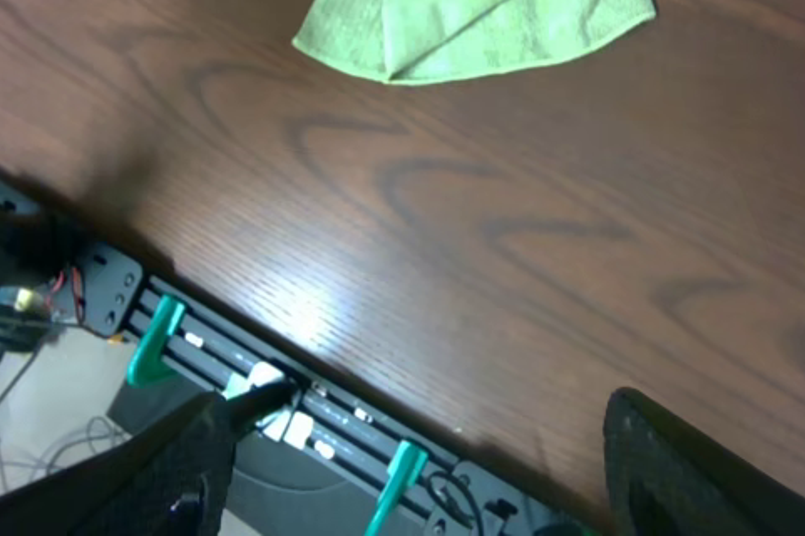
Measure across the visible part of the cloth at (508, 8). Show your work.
True span ≈ 28.4 cm
Endpoints: (312, 8), (653, 8)
Span in pixels = 653 − 312 = 341 px
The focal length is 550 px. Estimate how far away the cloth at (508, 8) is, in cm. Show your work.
Depth = focal length × true span / span in pixels = 550 × 28.4 / 341 = 45.8 cm
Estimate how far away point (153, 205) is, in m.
0.499
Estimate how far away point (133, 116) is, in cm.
51.2
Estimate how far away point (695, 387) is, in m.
0.393
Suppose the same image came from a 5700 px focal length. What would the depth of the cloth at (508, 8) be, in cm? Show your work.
Depth = focal length × true span / span in pixels = 5700 × 28.4 / 341 = 474.7 cm
